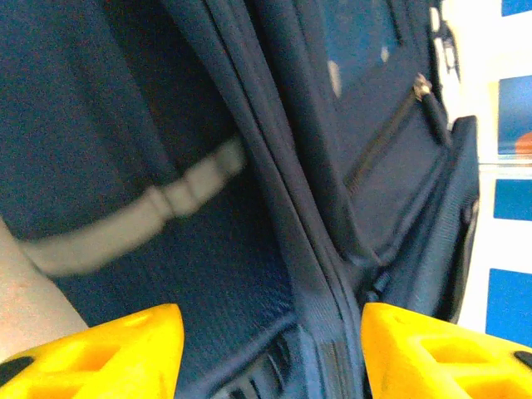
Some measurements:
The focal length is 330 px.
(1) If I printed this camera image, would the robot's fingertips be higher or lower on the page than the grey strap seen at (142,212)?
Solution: Lower.
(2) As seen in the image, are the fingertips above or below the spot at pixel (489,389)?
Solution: Above.
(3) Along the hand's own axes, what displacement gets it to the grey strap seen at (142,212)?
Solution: Left 1.8 inches; up 0.7 inches; forward 1.3 inches.
